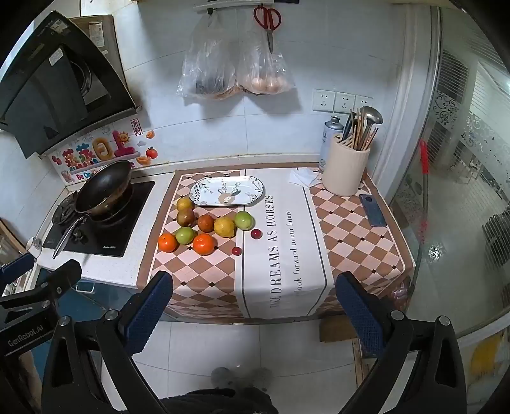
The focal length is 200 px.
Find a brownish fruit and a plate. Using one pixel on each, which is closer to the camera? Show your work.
Brownish fruit: at (206, 222), depth ~ 59.8 cm
Plate: at (213, 191), depth ~ 74.3 cm
Comparison: 59.8 < 74.3
Closer: brownish fruit
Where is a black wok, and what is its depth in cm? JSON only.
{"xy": [101, 191], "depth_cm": 70.8}
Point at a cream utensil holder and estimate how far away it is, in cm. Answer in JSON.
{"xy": [346, 164], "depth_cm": 60.5}
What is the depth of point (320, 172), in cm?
80.6
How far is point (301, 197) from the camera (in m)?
0.71
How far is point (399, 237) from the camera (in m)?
0.56
